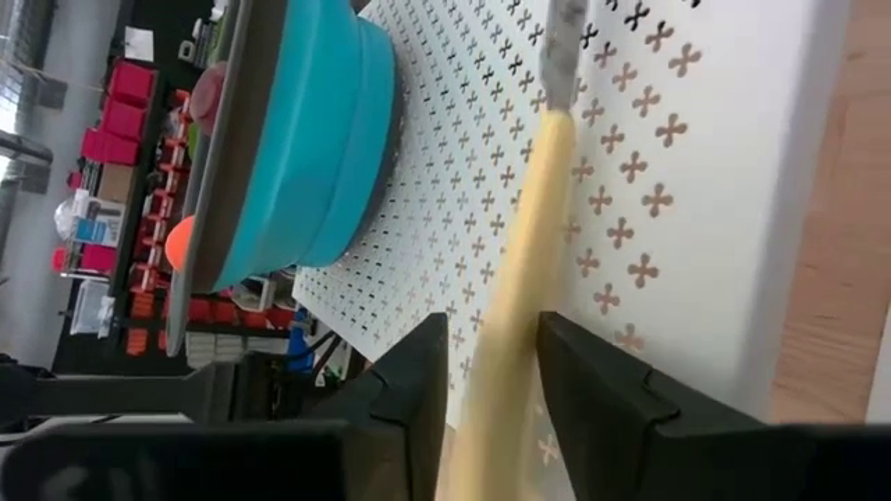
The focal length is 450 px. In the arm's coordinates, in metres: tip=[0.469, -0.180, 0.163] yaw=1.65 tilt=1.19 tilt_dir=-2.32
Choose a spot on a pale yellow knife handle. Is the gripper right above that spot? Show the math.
Pale yellow knife handle: pixel (487, 452)
Where the gripper would land: (506, 331)
Offset right in the picture: about -0.009 m
Offset up in the picture: about -0.027 m
Picture right, in the arm's axes = (cos(yaw), sin(yaw)) = (cos(1.65), sin(1.65)) = (-0.079, 0.997)
Picture up, in the arm's axes = (-sin(yaw), cos(yaw)) = (-0.997, -0.079)
Move = offset right * picture right + offset up * picture up = -0.009 * (-0.079, 0.997) + (-0.027) * (-0.997, -0.079) = (0.028, -0.007) m
New position = tip + move = (0.469, -0.180) + (0.028, -0.007) = (0.497, -0.187) m
Length of the move = sqrt(0.028^2 + (-0.007)^2) = 0.029 m
Lined up (within 0.02 m)? 0.029 >= 0.02, so no
